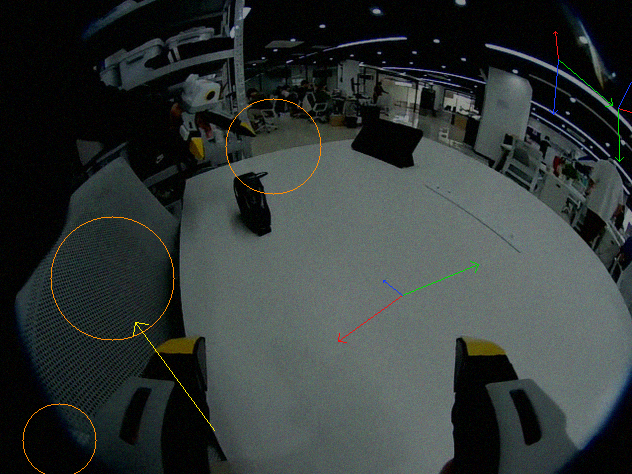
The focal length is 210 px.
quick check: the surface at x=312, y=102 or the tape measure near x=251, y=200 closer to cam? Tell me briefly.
the tape measure near x=251, y=200
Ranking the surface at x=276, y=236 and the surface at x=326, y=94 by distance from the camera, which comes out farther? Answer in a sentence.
That's the surface at x=326, y=94.
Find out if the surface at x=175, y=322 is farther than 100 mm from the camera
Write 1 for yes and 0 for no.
1
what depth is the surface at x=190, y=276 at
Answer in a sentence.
The depth is 279 mm.
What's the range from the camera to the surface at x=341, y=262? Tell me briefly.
Looks like 305 mm.
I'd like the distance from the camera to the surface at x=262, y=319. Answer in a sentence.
Its depth is about 234 mm.
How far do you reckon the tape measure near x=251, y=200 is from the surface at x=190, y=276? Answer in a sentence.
It comes to 159 mm.
